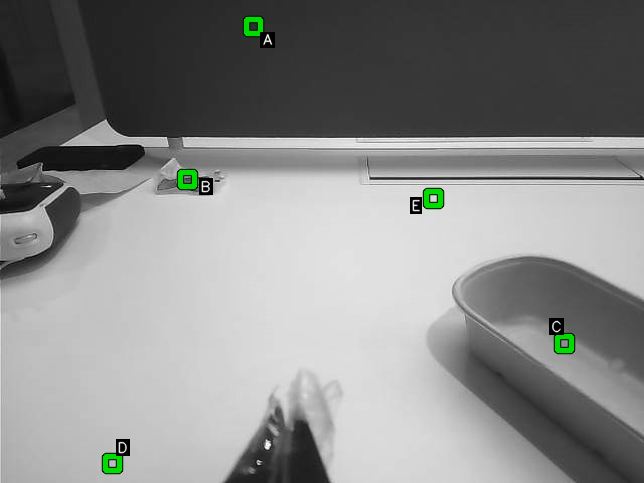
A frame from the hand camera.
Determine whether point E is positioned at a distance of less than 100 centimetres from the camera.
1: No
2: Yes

2

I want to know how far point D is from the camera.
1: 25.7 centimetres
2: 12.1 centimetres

1

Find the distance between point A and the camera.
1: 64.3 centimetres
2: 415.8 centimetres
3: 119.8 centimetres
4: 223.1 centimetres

1

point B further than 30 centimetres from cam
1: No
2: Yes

2

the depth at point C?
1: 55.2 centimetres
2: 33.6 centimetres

2

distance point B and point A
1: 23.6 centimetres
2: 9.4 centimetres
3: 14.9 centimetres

1

